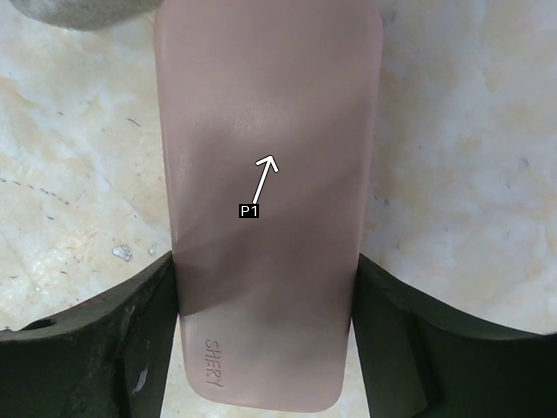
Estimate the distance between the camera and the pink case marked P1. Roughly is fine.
I'd estimate 10 centimeters.

